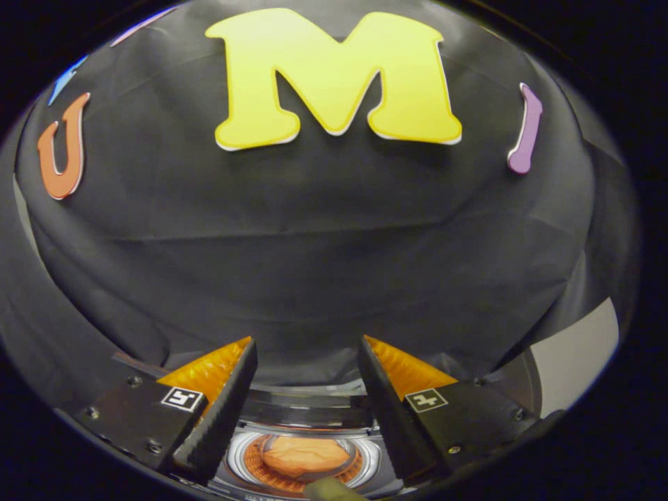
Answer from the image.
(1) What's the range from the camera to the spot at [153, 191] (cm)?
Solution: 29.0 centimeters
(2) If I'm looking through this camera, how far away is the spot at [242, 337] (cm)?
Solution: 60.0 centimeters
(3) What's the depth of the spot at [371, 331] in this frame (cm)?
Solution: 63.1 centimeters
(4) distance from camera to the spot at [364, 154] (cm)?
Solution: 31.1 centimeters
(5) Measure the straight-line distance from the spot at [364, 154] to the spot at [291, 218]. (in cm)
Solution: 17.0 centimeters
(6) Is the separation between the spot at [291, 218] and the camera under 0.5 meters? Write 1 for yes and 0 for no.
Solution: 1
